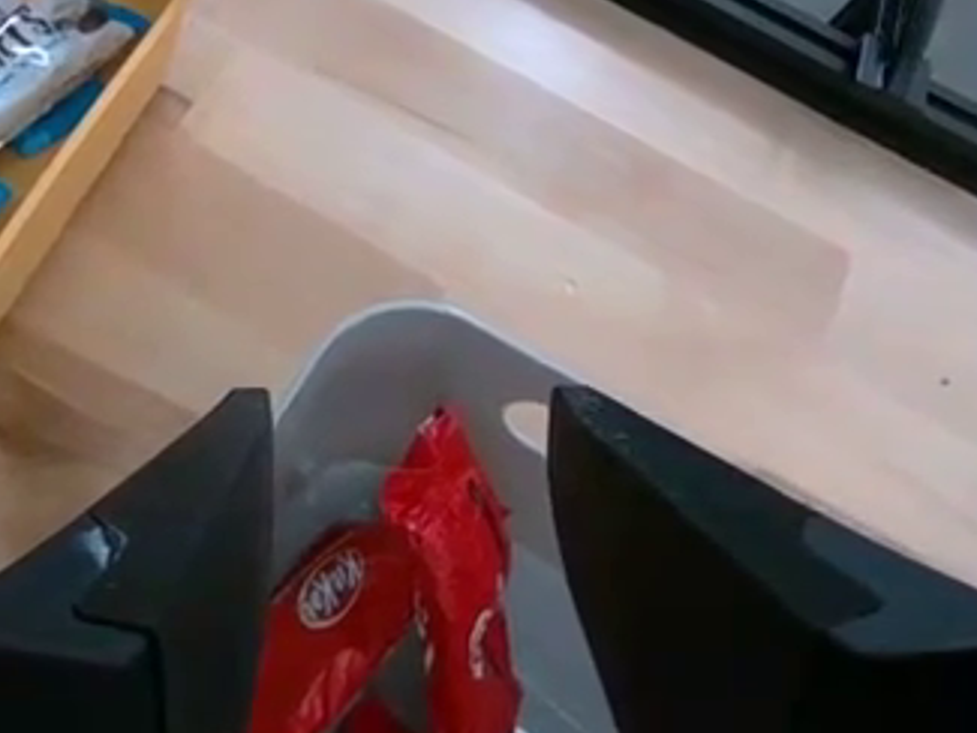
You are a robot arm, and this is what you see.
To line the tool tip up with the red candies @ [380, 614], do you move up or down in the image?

down

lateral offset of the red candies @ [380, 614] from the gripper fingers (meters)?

0.003 left

